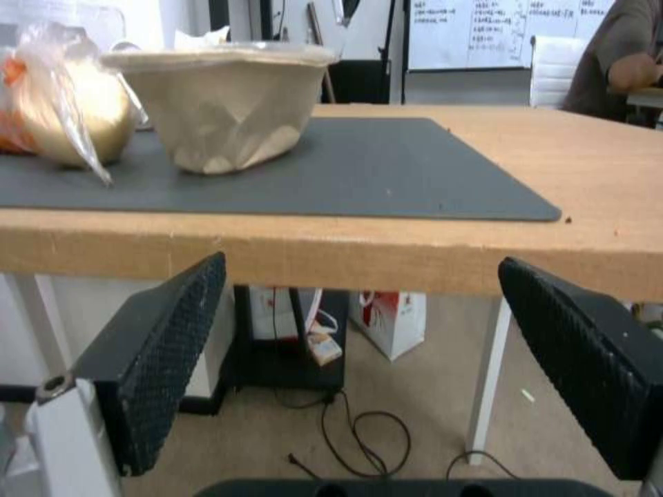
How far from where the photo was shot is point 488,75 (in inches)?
98.73

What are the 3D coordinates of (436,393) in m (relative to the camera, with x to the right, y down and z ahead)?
(0.355, 0.365, 1.138)

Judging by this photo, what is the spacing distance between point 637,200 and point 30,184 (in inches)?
15.74

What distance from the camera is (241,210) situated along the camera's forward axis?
187 millimetres

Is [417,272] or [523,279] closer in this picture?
[523,279]

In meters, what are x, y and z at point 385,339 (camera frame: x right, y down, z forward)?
(0.200, 0.251, 1.266)

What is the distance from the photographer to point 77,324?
99.4 cm

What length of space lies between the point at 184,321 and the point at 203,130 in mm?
152

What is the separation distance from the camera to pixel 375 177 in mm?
245

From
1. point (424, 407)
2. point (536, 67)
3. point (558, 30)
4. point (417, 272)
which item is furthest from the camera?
point (558, 30)

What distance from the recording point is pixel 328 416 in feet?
3.464

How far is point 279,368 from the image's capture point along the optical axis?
111.5cm

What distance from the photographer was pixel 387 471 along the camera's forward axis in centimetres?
91.8

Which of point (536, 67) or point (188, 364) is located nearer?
point (188, 364)

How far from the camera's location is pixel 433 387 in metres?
1.155

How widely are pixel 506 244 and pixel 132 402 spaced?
0.500ft

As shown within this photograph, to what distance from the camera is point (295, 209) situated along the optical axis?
18.8cm

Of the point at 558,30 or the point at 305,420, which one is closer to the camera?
the point at 305,420

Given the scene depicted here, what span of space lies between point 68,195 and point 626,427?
275mm

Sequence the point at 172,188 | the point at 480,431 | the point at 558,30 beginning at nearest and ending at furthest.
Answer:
1. the point at 172,188
2. the point at 480,431
3. the point at 558,30

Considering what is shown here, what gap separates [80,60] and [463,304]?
157.0 centimetres

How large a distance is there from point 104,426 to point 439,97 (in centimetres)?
282.8

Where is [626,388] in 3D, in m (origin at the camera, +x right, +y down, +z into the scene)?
(0.063, 0.022, 0.071)
